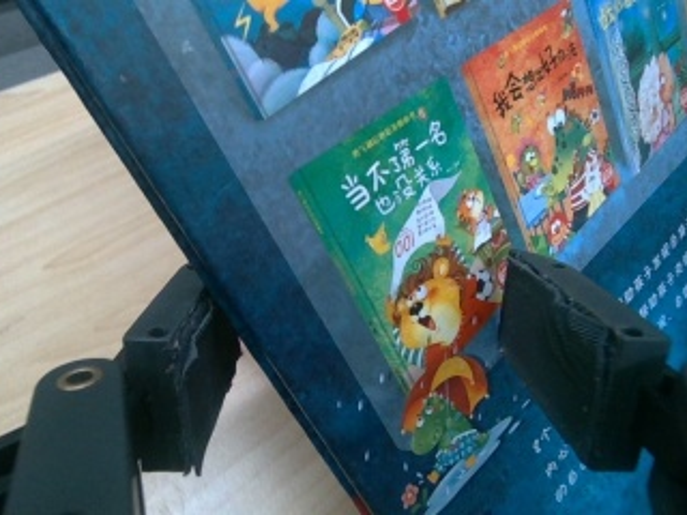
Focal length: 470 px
(1) How far apart, point to point, are the book at (529, 138) and point (282, 430)? Reply in plain English.
Solution: It comes to 179 mm.
(2) How far does the camera sit from point (353, 202)? Reply in plain English.
Solution: The camera is 83 mm from point (353, 202).
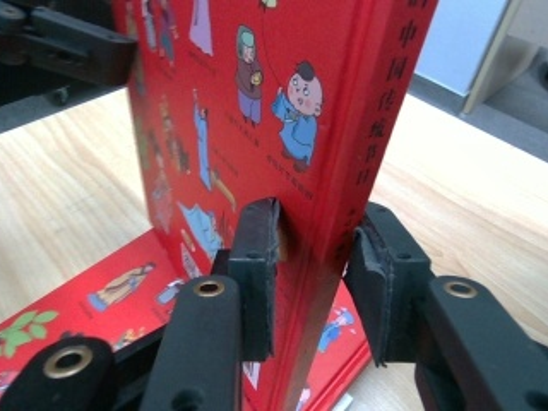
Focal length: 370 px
(3) How far apart, point to point, are point (23, 168) and the book at (262, 84)? Reply in plain English.
Solution: It comes to 356 mm.
(4) How far does the camera sit from the book at (262, 84)? Reply in plain English.
Solution: The camera is 88 mm from the book at (262, 84).
